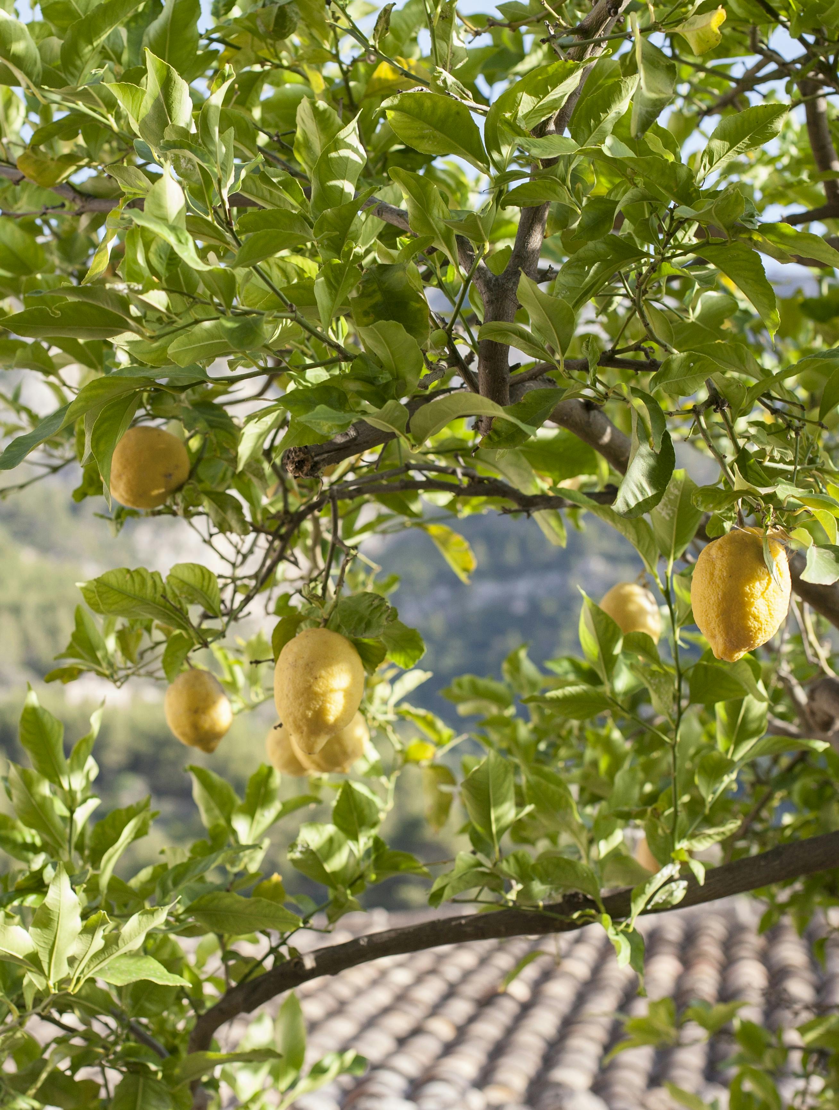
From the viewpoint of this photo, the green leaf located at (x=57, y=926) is 95.4 cm away.
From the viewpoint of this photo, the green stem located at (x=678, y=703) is 113.7 cm away.
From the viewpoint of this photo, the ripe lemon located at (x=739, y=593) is 92.3 cm away.
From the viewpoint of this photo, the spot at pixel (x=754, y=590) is 92.0 cm away.
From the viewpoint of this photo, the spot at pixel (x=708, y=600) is 93.9 cm away.
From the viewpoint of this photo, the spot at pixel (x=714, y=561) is 93.1 cm away.
